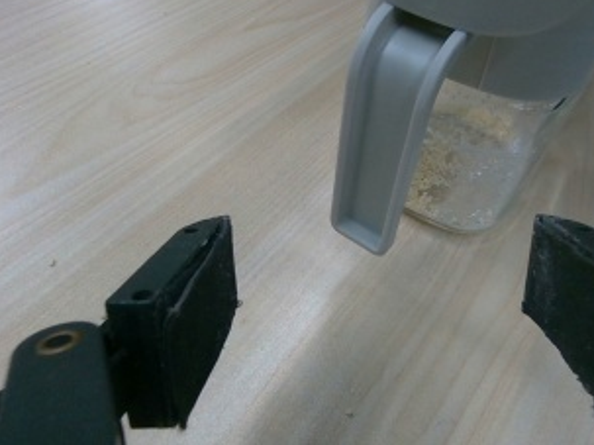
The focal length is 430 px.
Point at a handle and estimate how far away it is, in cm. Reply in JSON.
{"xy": [408, 49], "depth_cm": 10.0}
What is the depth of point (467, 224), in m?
0.168
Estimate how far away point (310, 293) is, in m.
0.155
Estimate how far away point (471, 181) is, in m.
0.151
